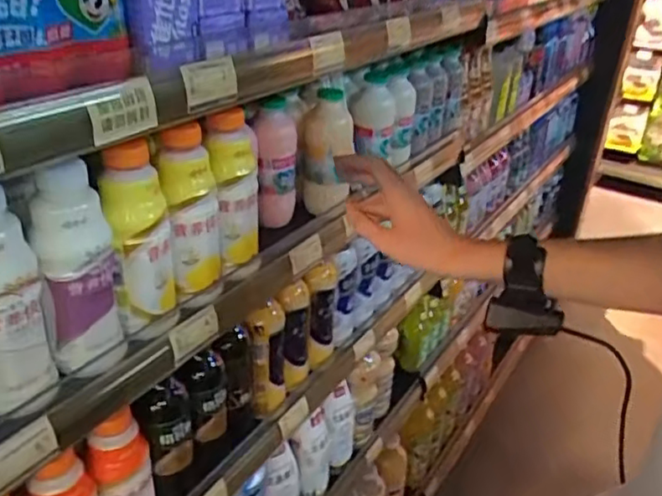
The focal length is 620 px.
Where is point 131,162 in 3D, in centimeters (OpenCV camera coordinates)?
(-17.4, -7.4, 54.2)

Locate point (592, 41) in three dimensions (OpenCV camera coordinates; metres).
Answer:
(0.830, -0.655, 1.977)

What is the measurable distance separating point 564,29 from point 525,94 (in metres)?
0.305

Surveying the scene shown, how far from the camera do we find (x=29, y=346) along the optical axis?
497 mm

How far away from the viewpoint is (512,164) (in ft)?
5.373

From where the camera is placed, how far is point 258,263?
2.359ft

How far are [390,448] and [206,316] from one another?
2.952ft

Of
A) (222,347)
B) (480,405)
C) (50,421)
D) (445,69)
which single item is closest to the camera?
(50,421)

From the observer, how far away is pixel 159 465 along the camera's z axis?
714 mm

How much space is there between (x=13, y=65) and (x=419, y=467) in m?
1.421

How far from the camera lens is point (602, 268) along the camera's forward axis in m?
0.571

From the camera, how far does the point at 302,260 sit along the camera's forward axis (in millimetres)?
796

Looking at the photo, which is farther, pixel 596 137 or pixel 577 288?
pixel 596 137

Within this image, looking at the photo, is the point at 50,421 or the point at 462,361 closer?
the point at 50,421

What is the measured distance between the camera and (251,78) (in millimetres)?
606

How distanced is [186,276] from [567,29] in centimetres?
145.4

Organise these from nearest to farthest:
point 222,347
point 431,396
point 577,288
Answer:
point 577,288 < point 222,347 < point 431,396

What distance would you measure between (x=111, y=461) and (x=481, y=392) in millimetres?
1427

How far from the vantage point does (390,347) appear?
1286 mm

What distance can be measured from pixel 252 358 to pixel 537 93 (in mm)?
1127

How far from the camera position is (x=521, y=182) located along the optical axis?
1.745 m

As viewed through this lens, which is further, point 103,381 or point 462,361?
point 462,361

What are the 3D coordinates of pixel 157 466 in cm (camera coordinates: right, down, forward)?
(-19.9, 24.9, 71.2)
